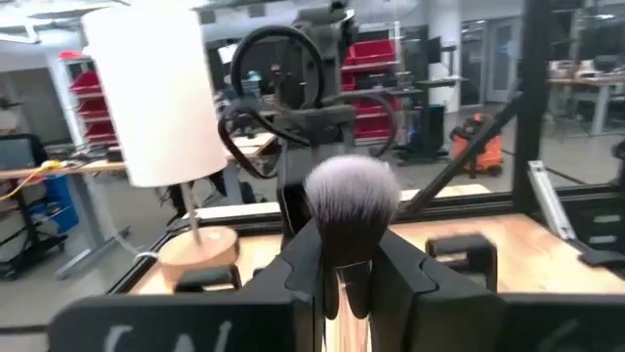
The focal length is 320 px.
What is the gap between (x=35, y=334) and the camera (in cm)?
160.8

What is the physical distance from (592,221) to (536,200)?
0.410 feet

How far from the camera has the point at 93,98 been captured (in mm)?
3599

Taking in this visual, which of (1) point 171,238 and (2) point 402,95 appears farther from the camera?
(2) point 402,95

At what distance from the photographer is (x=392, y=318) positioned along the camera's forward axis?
7.3cm

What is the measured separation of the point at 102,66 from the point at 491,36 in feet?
14.03

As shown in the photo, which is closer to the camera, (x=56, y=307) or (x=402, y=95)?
(x=56, y=307)

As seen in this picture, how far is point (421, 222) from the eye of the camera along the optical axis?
2.061 ft

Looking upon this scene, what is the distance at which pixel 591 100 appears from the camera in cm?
374.9

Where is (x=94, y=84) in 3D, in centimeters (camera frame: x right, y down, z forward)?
(-254.1, -108.3, 360.0)

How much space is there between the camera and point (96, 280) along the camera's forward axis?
2068 mm

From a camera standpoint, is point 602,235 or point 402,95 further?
point 402,95

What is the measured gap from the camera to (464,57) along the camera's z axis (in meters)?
3.70

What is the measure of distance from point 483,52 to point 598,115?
1.54 meters

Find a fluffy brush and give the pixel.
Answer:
(349, 199)

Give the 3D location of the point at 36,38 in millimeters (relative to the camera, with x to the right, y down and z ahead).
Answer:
(-3192, -1605, 3592)

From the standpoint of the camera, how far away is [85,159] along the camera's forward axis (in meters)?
1.99

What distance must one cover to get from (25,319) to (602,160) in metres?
4.66
